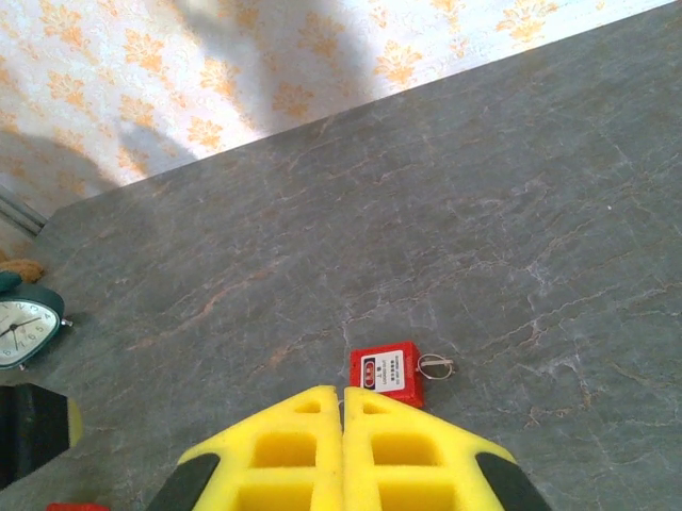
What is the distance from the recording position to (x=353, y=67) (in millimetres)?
500

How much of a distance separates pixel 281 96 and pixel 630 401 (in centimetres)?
48.5

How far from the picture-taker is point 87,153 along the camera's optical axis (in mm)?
642

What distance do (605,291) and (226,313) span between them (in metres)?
0.31

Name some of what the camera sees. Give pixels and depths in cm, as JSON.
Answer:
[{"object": "red padlock", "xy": [386, 373], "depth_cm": 27.1}]

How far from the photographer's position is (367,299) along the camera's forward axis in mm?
340

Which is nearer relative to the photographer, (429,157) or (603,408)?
(603,408)

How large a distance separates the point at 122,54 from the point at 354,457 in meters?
0.60

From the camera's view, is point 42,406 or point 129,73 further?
point 129,73

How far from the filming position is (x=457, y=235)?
0.34 meters

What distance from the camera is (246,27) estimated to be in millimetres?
476

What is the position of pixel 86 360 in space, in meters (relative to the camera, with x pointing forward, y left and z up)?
(0.439, 0.275, -0.115)

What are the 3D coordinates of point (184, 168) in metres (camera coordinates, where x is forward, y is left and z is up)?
(0.632, 0.244, 0.127)

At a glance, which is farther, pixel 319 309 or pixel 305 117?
pixel 305 117

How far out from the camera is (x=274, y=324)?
1.192ft

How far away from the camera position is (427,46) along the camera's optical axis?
47.4 centimetres

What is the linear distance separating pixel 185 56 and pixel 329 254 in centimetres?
32.6

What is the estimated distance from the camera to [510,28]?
451 millimetres
